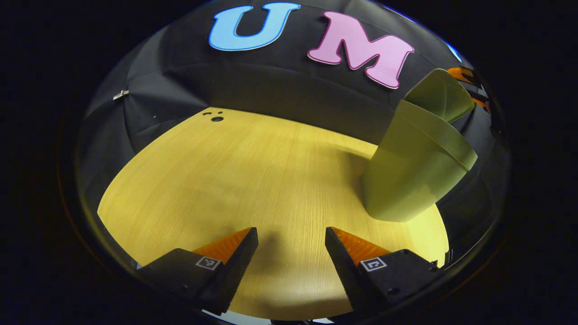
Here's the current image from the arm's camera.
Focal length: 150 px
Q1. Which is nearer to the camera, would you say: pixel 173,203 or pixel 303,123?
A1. pixel 173,203

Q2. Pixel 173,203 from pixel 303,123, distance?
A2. about 0.631 meters

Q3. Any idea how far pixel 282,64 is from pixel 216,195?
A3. about 0.524 meters

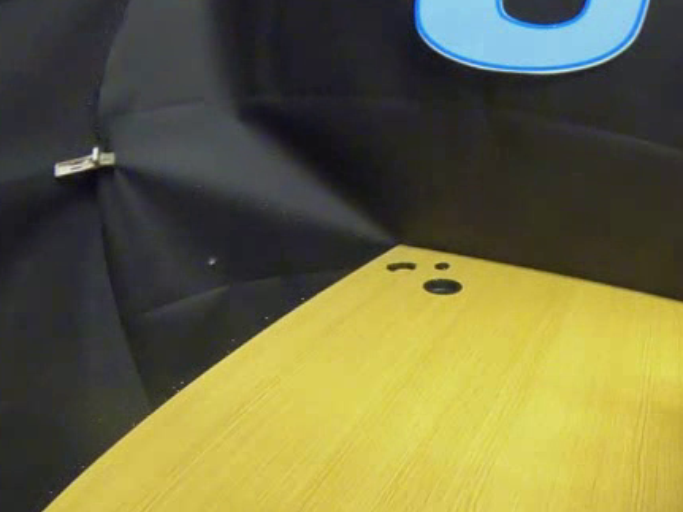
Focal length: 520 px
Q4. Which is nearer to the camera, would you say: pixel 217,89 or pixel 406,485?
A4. pixel 406,485

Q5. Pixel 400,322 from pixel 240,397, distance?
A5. about 0.230 meters

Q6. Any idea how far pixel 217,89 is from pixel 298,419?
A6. about 0.634 meters

